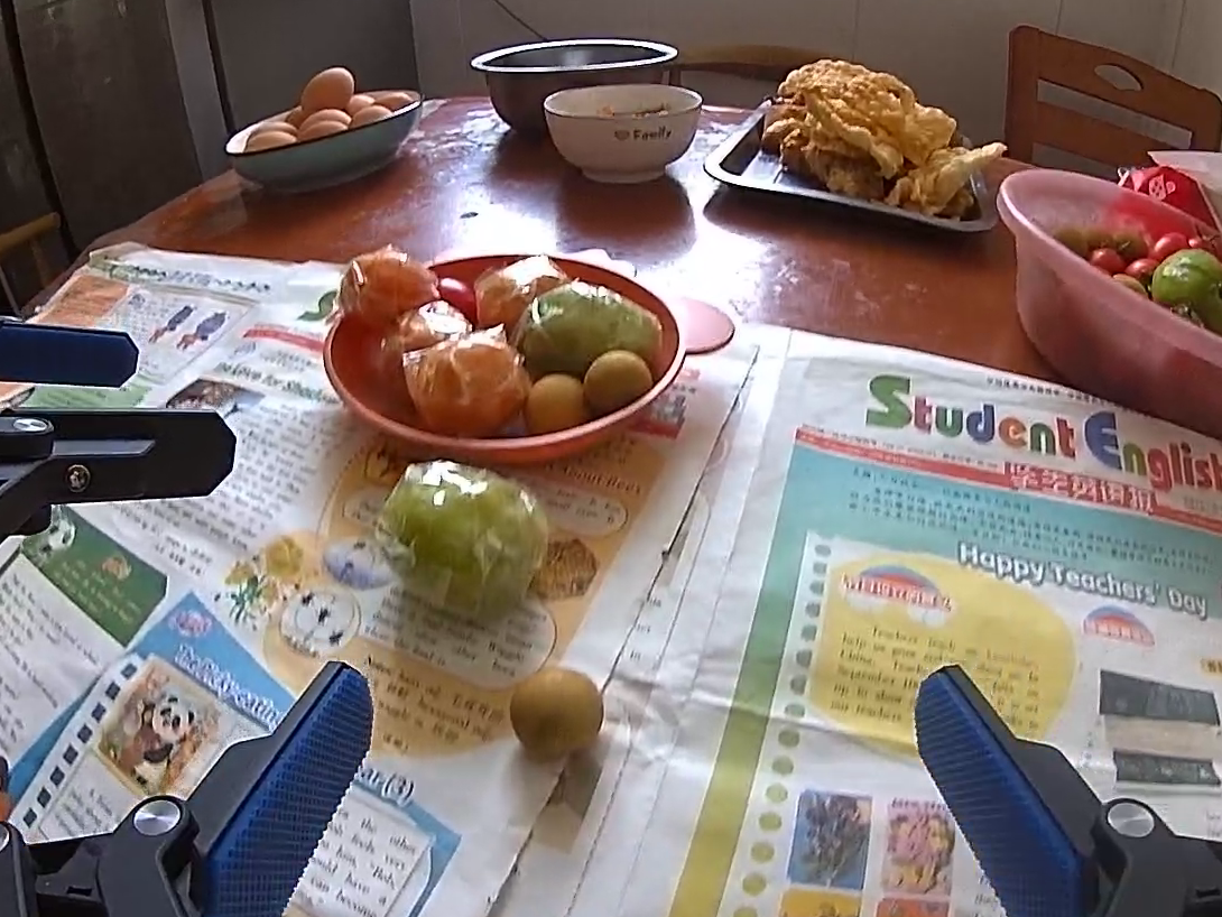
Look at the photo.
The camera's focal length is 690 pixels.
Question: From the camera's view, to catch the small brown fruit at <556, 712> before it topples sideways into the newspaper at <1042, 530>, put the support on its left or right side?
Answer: right

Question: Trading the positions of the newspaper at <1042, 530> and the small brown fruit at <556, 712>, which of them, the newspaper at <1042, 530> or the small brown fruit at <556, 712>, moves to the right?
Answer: the small brown fruit

